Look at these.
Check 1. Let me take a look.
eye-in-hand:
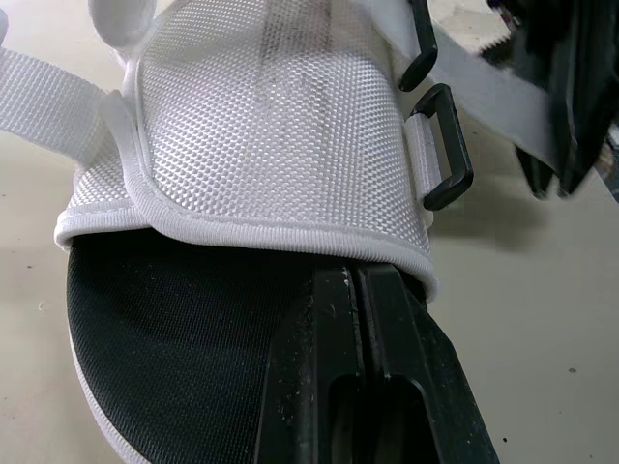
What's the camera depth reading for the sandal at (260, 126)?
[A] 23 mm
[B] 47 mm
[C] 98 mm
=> [C]
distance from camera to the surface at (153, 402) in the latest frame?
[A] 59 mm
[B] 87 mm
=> [B]
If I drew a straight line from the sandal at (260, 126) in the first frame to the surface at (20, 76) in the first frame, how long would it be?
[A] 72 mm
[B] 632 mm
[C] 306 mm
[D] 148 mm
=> [A]
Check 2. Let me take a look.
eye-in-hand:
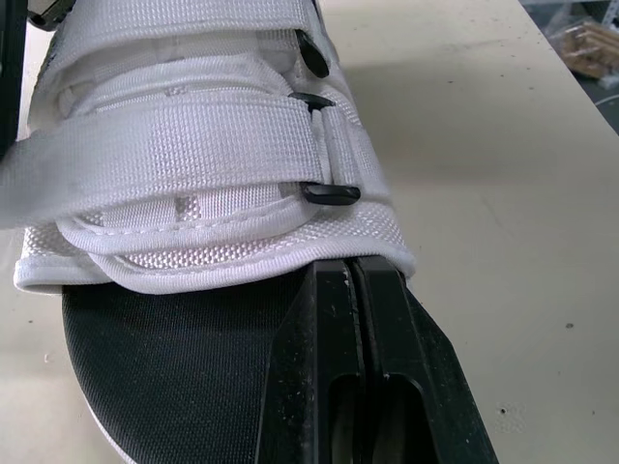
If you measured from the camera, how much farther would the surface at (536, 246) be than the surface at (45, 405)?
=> 21 mm
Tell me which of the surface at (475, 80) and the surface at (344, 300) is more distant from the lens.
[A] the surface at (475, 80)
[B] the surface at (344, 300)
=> [A]
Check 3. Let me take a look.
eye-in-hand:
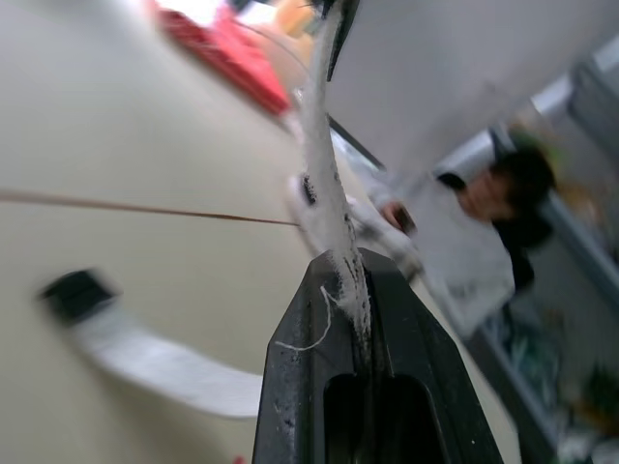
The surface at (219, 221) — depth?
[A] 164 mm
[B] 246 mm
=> [B]
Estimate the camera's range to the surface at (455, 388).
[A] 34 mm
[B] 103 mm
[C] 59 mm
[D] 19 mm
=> [C]
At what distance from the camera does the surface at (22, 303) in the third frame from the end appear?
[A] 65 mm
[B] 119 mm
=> [B]
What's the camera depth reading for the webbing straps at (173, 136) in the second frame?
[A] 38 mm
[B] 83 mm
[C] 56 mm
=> [B]
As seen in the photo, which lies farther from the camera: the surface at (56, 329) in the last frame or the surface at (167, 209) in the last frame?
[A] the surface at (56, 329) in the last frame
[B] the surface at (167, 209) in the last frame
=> [B]
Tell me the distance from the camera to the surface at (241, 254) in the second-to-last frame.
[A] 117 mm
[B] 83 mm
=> [B]
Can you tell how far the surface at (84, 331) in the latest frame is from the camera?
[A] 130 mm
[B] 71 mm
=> [A]
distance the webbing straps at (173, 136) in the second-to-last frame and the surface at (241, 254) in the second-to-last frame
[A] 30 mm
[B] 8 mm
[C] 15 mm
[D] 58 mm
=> [A]
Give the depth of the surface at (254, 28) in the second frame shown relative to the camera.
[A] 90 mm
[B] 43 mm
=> [A]
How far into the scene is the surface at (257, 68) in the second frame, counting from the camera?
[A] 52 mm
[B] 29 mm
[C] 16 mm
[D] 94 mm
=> [D]
